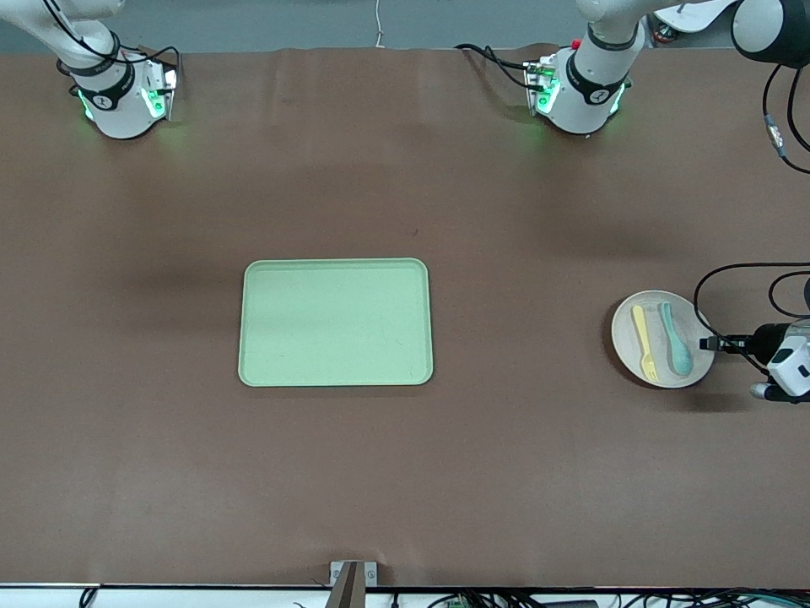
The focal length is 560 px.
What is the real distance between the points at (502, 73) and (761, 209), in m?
0.650
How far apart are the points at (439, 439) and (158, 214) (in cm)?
76.9
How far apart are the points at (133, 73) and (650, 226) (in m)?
1.172
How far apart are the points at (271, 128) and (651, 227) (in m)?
0.875
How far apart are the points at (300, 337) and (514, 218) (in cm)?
53.2
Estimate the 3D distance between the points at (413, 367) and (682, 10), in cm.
221.2
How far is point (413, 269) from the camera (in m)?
1.169
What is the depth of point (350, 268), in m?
1.171
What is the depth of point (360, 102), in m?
1.319
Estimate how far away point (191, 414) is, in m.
1.074
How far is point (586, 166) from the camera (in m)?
1.255
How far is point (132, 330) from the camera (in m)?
1.138
